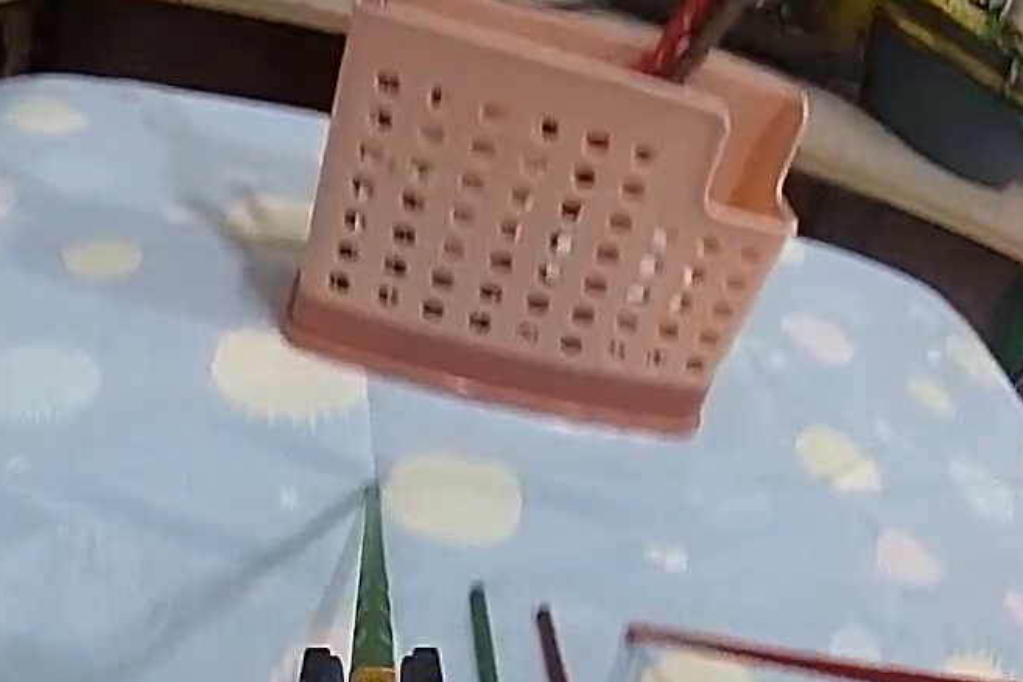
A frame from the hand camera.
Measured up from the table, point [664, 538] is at 0.0 cm.
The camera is 23.9 cm above the table.
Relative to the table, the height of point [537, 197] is 9.0 cm.
